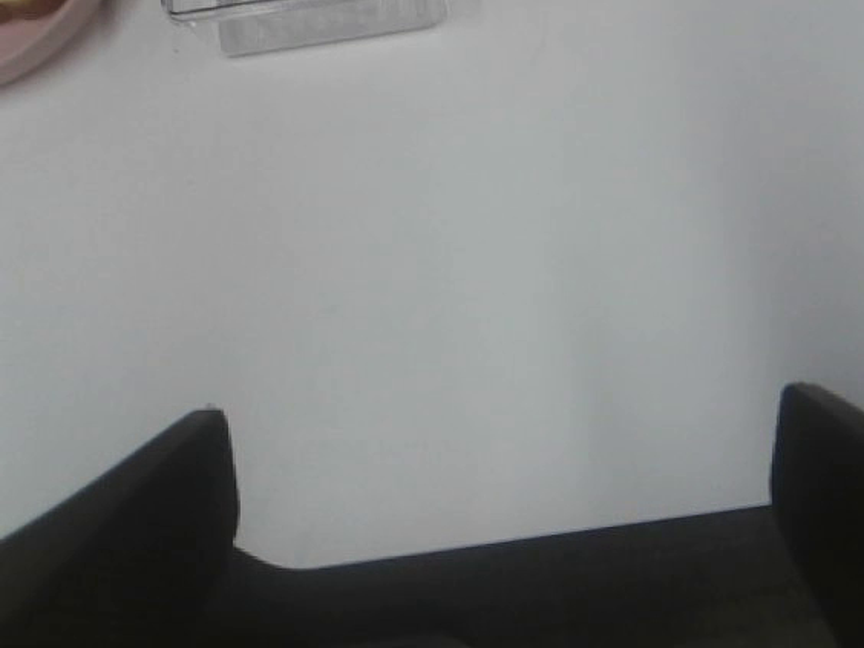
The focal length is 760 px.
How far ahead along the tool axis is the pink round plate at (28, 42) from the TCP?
11.8 in more.
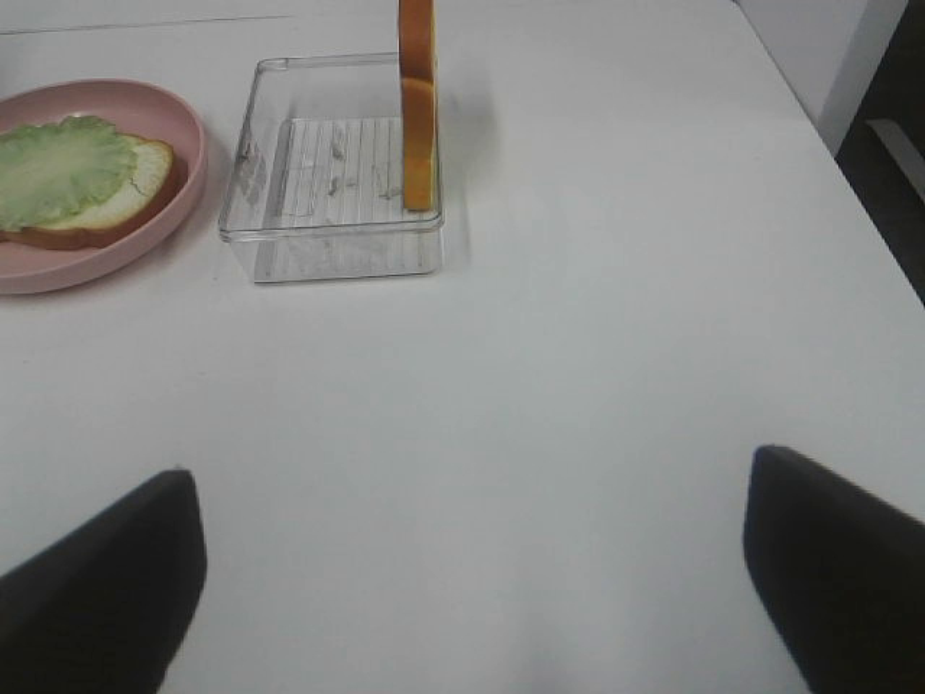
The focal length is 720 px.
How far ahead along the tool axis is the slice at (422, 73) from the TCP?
13.4 in more.
